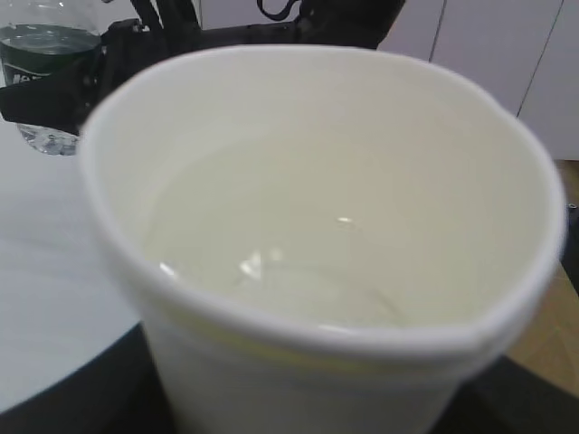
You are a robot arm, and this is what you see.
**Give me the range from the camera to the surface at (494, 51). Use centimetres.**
Maybe 100 cm.

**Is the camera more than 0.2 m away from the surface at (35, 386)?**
yes

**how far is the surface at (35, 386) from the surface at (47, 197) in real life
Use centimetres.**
Around 20 cm, point to point.

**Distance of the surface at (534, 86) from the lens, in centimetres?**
103 cm or so.

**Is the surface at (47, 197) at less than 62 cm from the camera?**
yes

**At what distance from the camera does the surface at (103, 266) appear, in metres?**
Its depth is about 0.35 m.

